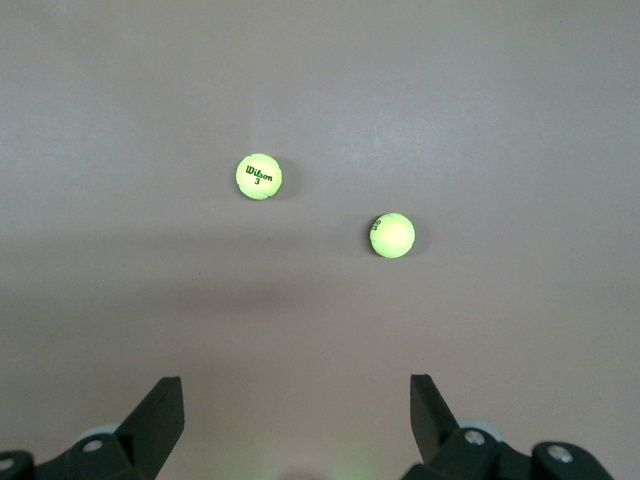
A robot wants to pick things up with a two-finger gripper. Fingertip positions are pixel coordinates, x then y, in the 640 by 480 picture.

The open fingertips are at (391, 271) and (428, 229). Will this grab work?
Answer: No

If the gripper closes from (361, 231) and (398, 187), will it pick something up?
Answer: No

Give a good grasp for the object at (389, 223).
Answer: [[372, 255], [409, 212]]

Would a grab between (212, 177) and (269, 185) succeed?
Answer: No

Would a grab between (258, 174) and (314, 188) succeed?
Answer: No

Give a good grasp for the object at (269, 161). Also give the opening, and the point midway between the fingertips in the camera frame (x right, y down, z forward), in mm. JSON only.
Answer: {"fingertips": [[260, 147], [260, 205]], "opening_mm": 87, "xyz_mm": [-94, -99, 591]}

